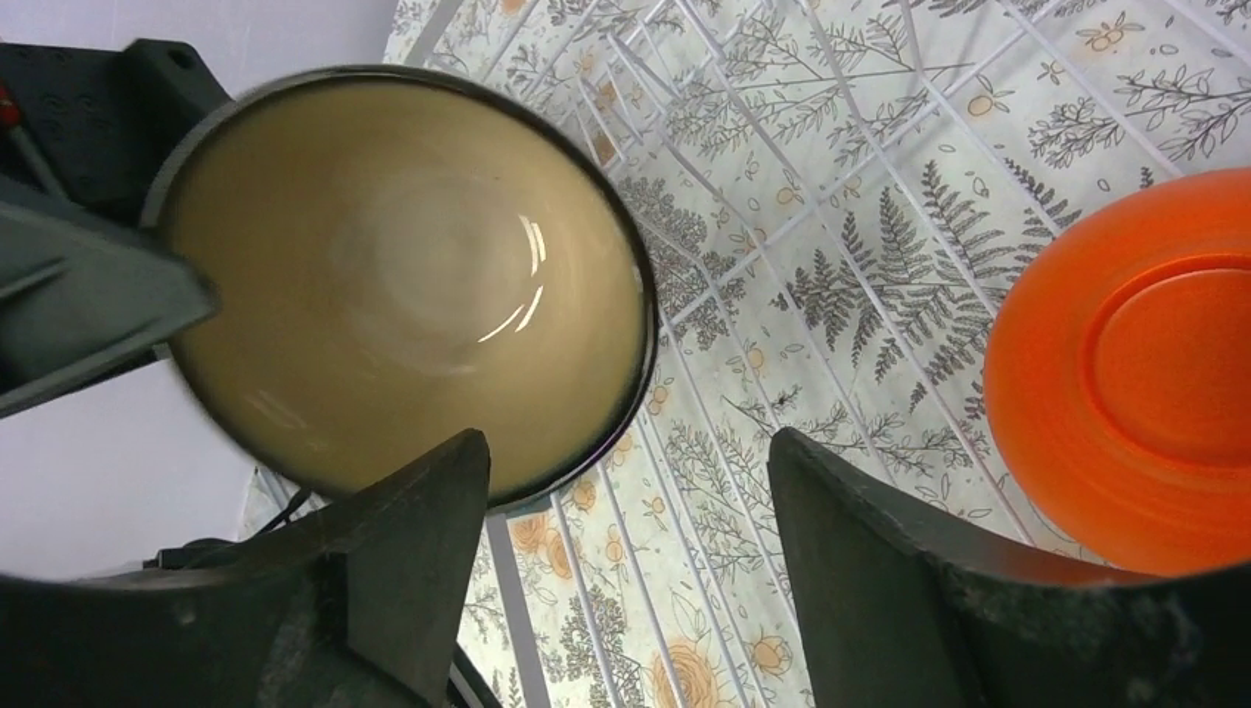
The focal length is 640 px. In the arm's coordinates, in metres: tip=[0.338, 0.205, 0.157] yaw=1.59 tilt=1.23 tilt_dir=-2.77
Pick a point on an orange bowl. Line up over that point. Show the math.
Orange bowl: at (1118, 350)
Going straight down, the gripper lands at: (893, 462)
Gap right in the image ~ 0.086 m
Gap up in the image ~ 0.019 m
Image right, in the arm's axes = (cos(yaw), sin(yaw)) = (cos(1.59), sin(1.59)) = (-0.019, 1.000)
Image up, in the arm's axes = (-sin(yaw), cos(yaw)) = (-1.000, -0.019)
Move = gap right * image right + gap up * image up = 0.086 * (-0.019, 1.000) + 0.019 * (-1.000, -0.019) = (-0.021, 0.086) m
Target = tip + move = (0.338, 0.205) + (-0.021, 0.086) = (0.317, 0.291) m
Distance to move = sqrt((-0.021)**2 + 0.086**2) = 0.089 m
Lined up before moving (within 0.02 m)? 0.089 >= 0.02, so no
